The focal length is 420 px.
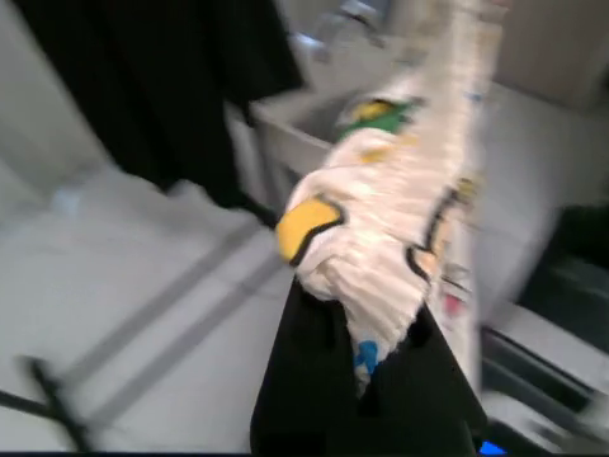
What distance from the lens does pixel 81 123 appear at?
1.307m

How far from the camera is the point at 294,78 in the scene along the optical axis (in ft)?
1.862

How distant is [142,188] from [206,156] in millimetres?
717

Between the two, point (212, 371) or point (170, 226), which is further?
point (170, 226)

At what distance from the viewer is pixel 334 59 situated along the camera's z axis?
3.220 feet

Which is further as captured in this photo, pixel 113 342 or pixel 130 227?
pixel 130 227

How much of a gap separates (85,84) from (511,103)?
1.353 meters

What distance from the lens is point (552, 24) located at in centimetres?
131.5

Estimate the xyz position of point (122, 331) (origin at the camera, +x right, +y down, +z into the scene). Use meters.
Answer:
(-0.487, 0.278, 1.107)

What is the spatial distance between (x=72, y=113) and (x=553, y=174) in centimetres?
149.7

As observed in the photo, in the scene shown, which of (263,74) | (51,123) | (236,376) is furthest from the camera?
(51,123)

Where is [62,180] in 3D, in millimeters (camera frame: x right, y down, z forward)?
(-798, -157, 1364)

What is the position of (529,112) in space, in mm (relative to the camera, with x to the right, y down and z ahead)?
(781, -402, 1418)

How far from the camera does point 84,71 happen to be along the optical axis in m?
0.649

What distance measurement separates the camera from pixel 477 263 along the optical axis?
3.741 ft

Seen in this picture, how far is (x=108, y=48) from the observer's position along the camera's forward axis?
0.606 m

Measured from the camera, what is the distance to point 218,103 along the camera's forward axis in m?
0.660

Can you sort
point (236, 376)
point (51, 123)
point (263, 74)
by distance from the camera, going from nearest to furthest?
point (263, 74)
point (236, 376)
point (51, 123)

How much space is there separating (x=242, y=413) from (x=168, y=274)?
1.479 feet

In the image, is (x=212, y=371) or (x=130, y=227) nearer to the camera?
(x=212, y=371)

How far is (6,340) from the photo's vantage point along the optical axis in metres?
1.118

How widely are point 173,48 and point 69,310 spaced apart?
88.9 cm

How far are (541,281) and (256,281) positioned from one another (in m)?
0.737
